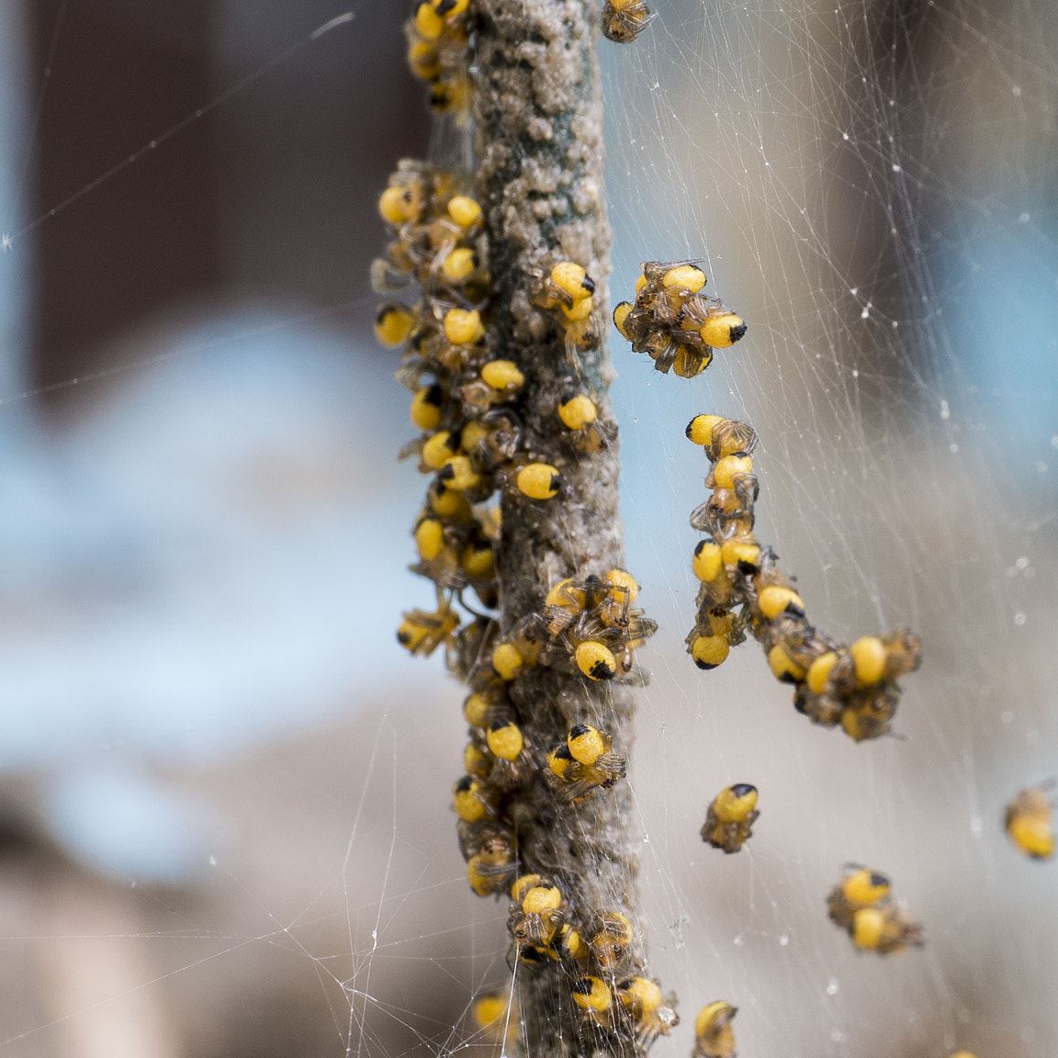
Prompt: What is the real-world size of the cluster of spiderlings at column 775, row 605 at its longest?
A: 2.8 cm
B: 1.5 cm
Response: B

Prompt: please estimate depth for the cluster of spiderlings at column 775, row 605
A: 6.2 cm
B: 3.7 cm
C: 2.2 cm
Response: A

